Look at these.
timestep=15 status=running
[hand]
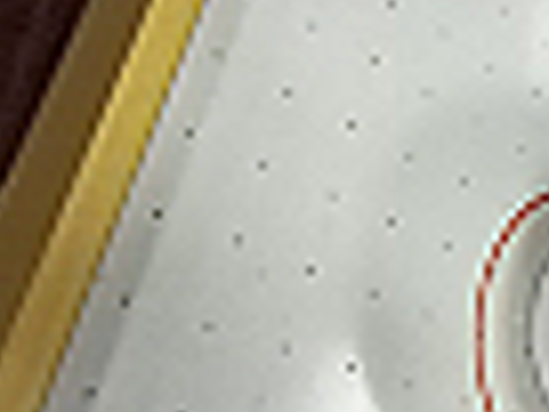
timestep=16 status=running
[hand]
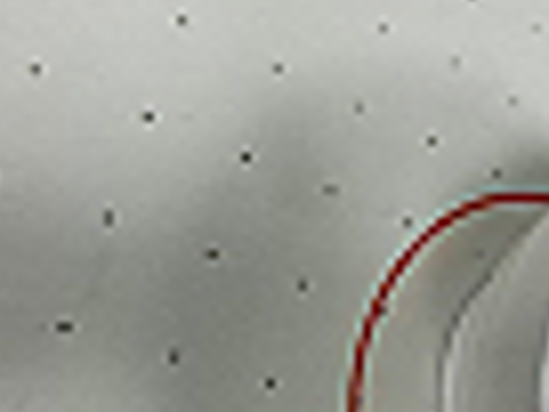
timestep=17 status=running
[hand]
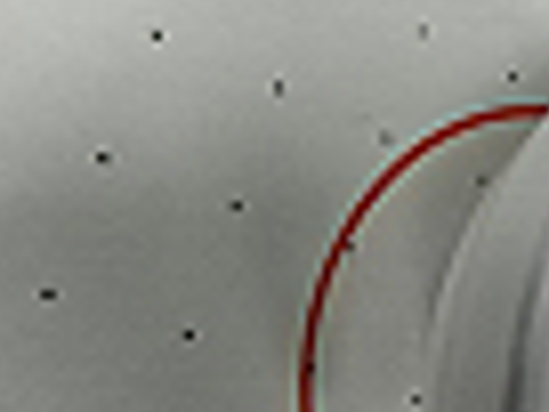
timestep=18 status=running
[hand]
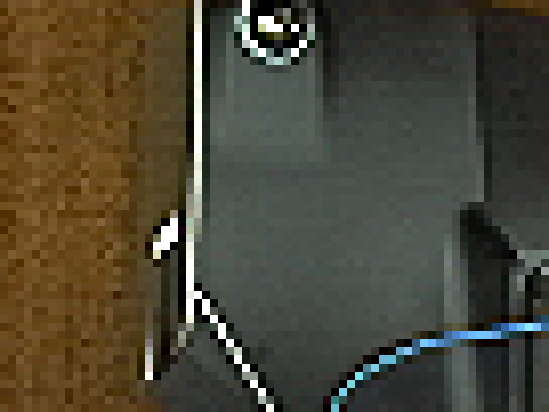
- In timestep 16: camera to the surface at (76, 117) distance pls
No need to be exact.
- 18 centimeters, roughly.
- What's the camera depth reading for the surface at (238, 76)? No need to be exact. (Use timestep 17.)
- Somewhere near 15 centimeters.
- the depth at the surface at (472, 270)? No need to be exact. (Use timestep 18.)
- About 52 centimeters from the camera.
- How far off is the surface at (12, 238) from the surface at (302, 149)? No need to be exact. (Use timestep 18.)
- It comes to 37 centimeters.
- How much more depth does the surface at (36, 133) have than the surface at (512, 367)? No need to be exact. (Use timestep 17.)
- About 6 centimeters further away.
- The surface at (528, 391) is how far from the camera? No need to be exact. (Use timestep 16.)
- 13 centimeters or so.
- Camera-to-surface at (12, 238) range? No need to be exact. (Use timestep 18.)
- About 77 centimeters.
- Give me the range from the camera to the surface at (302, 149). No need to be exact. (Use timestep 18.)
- It's 53 centimeters away.
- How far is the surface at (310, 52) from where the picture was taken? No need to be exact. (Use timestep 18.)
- 54 centimeters.
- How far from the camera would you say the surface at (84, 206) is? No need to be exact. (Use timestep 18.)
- 79 centimeters.
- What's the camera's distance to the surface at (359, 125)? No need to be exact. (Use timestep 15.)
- Looks like 25 centimeters.
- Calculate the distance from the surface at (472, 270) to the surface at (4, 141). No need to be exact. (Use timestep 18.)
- I'd say 48 centimeters.
